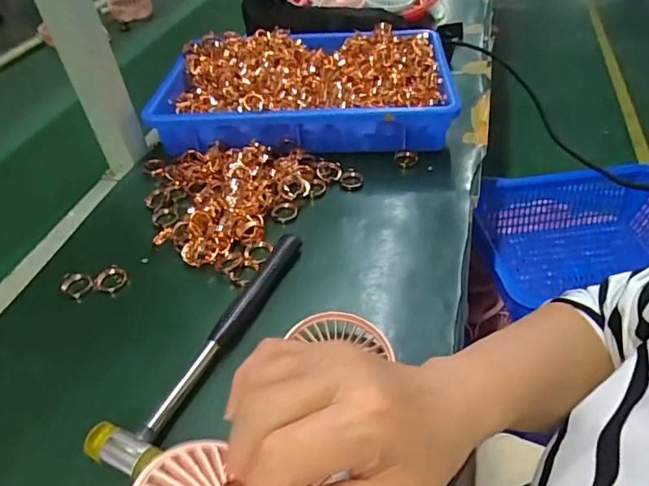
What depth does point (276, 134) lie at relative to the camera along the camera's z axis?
0.555m

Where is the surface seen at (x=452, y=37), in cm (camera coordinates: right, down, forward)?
(21.0, -33.7, 78.6)

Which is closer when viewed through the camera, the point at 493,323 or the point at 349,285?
the point at 349,285

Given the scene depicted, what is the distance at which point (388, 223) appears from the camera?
1.597ft

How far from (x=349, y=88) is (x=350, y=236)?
224 millimetres

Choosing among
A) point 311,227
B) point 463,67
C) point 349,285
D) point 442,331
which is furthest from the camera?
point 463,67

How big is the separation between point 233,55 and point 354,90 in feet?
0.606

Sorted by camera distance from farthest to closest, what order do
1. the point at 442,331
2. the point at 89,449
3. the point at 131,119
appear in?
the point at 131,119 > the point at 442,331 > the point at 89,449

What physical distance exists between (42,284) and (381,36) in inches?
20.24

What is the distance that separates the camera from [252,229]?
47.2 cm

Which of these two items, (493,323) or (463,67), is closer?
(463,67)

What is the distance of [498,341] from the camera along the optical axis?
31.2 centimetres

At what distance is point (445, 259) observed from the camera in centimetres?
44.7

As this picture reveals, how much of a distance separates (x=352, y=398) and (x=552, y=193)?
83.6 centimetres

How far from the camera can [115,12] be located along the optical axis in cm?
91.8

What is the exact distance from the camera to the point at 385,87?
0.606 metres

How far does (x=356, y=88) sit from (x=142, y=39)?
510 millimetres

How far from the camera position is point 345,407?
192 millimetres

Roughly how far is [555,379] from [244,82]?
49.2cm

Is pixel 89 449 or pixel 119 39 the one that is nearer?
pixel 89 449

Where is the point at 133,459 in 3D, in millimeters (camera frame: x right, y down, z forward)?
(-124, 141, 313)

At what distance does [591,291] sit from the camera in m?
0.359

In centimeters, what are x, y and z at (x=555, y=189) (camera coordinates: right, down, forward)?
(43.3, -10.0, 89.7)
